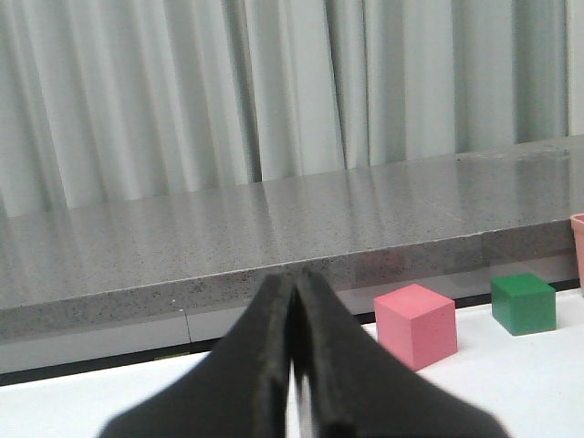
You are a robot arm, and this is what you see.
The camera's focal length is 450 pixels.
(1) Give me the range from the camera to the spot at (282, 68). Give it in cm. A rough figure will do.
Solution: I'd estimate 111 centimetres.
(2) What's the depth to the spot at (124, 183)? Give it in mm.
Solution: 1124 millimetres from the camera.
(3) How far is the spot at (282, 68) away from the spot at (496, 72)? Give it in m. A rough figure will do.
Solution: About 0.54 metres.
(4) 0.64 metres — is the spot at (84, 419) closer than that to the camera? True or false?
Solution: True.
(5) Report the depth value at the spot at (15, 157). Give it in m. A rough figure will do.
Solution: I'd estimate 1.11 metres.
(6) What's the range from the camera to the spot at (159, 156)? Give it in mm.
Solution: Approximately 1146 millimetres.
